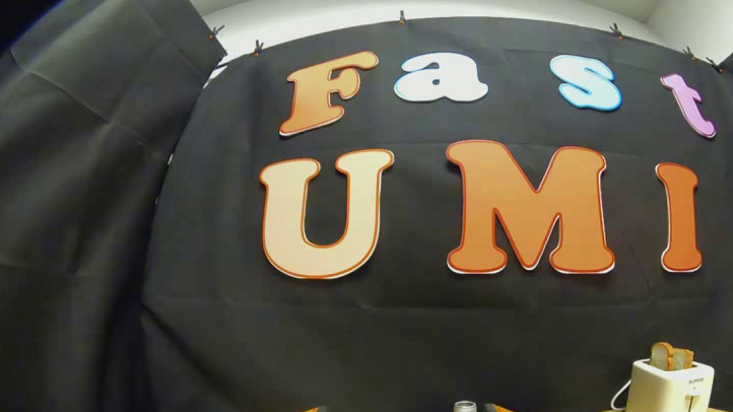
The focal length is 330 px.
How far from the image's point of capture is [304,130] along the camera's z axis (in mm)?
830

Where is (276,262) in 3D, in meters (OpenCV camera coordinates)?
(-0.200, 0.134, 0.687)

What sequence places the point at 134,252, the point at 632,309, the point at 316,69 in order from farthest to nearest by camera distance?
the point at 316,69, the point at 134,252, the point at 632,309

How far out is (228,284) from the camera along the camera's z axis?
688 mm

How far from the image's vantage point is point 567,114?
69.6 cm

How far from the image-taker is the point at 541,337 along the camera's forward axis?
546mm

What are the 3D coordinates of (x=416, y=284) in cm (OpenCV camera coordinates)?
(9.9, 17.6, 61.9)

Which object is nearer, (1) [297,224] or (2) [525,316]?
(2) [525,316]

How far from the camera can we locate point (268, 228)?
2.366 ft

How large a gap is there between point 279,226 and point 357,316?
286mm

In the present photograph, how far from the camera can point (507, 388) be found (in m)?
0.524

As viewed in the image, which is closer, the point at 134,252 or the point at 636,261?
the point at 636,261

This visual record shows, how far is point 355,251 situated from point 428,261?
0.499 ft

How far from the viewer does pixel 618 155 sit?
644 mm

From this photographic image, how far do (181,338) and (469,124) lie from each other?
91.6 cm

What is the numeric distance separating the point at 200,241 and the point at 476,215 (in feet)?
2.151

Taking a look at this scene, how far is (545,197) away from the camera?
2.047ft

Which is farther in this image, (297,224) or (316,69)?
(316,69)

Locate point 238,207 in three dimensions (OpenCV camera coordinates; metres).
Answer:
(-0.317, -0.008, 0.764)

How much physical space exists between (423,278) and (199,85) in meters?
1.119

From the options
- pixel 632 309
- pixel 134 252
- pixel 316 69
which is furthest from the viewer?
pixel 316 69

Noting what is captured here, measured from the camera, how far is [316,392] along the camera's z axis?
0.583m

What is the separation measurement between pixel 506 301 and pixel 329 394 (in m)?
0.439
